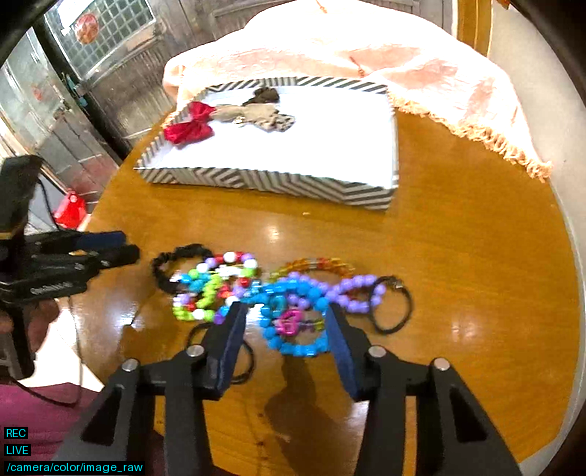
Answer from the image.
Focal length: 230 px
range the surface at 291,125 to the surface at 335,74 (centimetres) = 18
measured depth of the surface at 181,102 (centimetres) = 34
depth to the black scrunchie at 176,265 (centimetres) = 22
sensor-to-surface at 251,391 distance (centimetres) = 15
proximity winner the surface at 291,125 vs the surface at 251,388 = surface at 251,388
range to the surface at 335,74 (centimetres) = 31
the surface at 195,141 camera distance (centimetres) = 30
